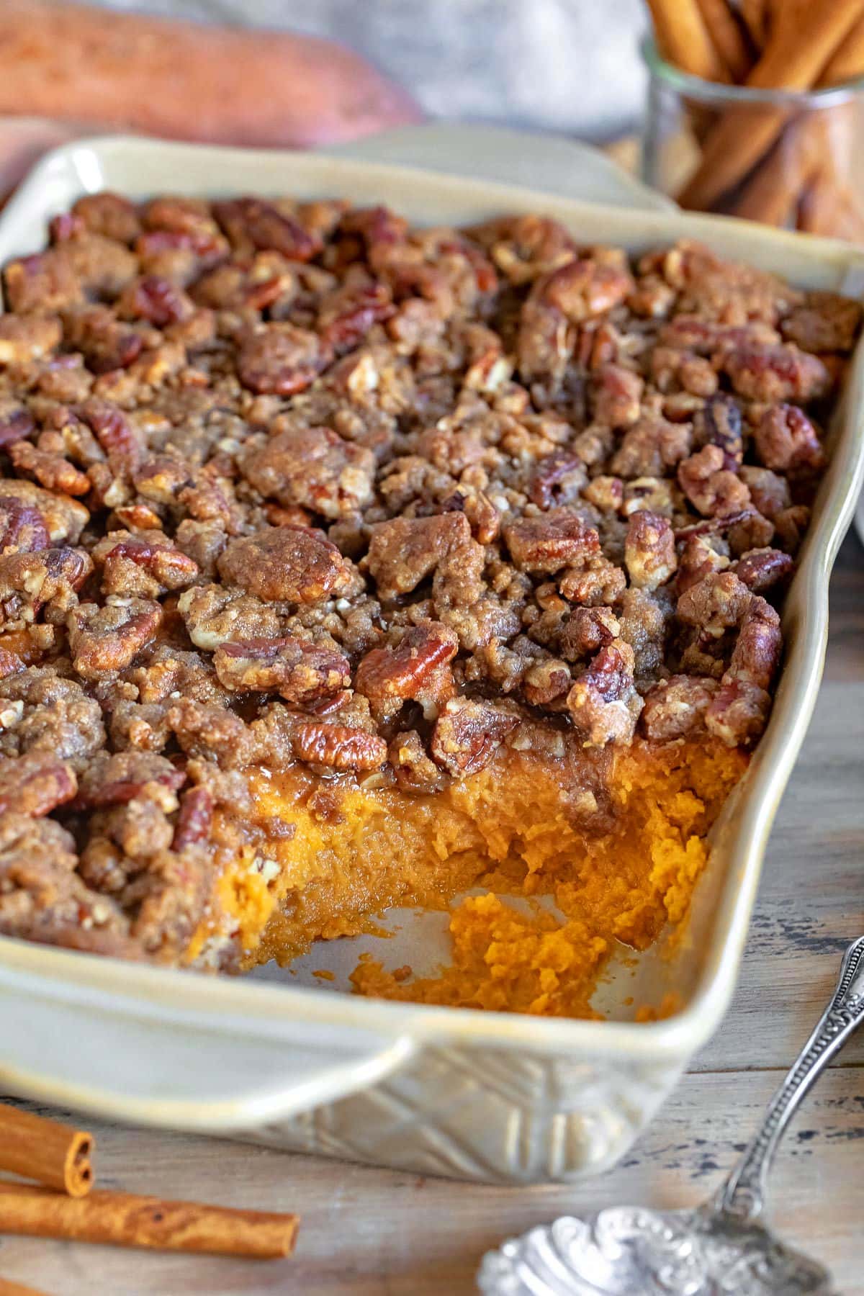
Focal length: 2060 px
The object referred to as the chopped pecan seen at (283, 667) is roughly 3 centimeters long.
The photo places the cinnamon stick seen at (790, 168) at a depth of 60 centimeters.
